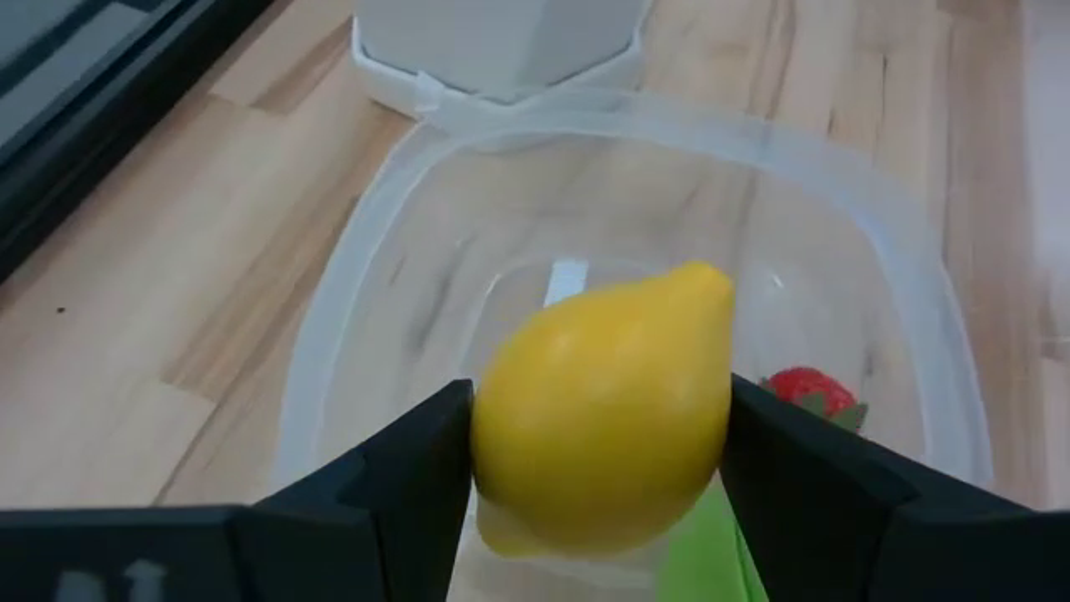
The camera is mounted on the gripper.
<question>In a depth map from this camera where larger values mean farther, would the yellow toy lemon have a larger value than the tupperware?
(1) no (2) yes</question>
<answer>1</answer>
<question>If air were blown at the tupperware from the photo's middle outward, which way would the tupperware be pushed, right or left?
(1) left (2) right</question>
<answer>2</answer>
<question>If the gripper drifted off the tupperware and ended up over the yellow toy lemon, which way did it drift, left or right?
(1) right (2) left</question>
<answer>2</answer>
